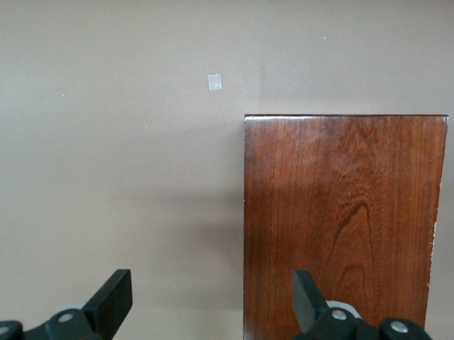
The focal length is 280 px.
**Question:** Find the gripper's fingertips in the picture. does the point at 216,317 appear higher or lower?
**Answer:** lower

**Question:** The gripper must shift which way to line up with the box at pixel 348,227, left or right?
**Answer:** right

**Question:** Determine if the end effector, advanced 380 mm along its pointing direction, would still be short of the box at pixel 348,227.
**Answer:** no

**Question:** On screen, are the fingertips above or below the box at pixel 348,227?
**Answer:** below

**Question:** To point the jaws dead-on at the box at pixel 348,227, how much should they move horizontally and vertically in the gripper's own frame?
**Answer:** 170 mm right, 29 mm down

